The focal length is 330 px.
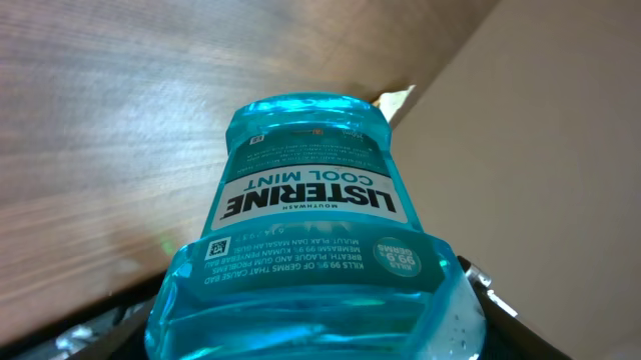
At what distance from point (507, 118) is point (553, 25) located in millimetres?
194

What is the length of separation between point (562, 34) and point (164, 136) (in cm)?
75.4

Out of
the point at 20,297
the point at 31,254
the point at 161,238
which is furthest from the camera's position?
the point at 161,238

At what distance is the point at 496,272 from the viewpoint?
804mm

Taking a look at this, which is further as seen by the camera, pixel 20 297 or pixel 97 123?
pixel 20 297

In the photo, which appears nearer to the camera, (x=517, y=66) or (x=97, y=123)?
(x=97, y=123)

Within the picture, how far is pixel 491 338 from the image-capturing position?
7.0 centimetres

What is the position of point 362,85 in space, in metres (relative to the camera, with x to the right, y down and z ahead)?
(0.062, -0.143, 0.487)

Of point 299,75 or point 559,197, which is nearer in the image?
point 299,75

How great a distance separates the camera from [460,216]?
81.7cm

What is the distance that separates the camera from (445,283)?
69 millimetres

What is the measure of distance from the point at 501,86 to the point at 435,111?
0.149 m

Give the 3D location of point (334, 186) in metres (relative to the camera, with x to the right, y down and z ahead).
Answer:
(0.004, 0.002, 0.091)

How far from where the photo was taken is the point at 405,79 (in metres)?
0.605

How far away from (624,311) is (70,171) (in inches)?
39.05

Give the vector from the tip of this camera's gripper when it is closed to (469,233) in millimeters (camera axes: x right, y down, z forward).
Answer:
(375, 99, 720)

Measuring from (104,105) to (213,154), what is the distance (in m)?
0.138

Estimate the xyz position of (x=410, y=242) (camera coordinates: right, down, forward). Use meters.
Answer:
(0.021, 0.014, 0.076)

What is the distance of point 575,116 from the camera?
2.146 ft

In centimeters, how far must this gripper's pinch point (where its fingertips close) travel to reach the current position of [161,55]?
20.1

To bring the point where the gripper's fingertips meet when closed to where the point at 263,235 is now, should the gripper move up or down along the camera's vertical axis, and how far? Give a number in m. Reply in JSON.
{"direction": "up", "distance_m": 0.021}

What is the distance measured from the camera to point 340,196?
0.285ft

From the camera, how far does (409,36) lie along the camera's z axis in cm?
47.6

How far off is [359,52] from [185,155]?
0.793ft

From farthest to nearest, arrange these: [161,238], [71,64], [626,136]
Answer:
[626,136], [161,238], [71,64]

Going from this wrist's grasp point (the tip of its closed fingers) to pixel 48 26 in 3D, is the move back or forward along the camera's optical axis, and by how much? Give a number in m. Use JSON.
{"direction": "forward", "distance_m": 0.067}

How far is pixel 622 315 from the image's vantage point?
27.32 inches
